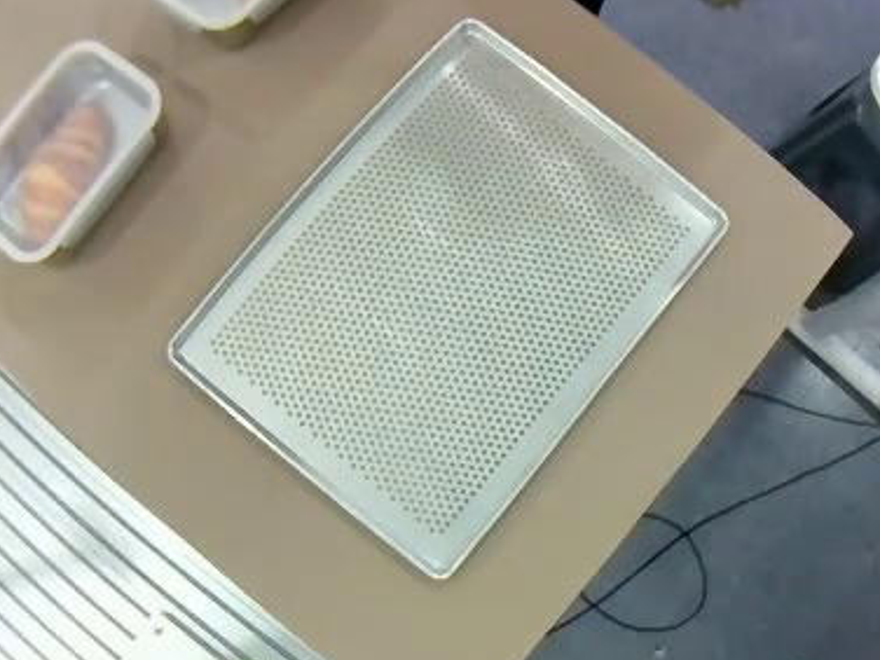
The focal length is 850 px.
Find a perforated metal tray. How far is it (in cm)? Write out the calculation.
Location: (427, 314)
Opposite edges: (301, 469), (597, 110)
Span in pixels = √((597 - 301)² + (469 - 110)²) = 465 px
Actual span ≈ 40.8 cm
Depth = focal length × actual span / span in pixels = 850 × 40.8 / 465 = 74.6 cm
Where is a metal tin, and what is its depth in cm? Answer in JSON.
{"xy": [85, 76], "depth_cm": 65.7}
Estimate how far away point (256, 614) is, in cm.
80.9
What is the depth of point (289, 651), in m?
0.811
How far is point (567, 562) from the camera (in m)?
0.707
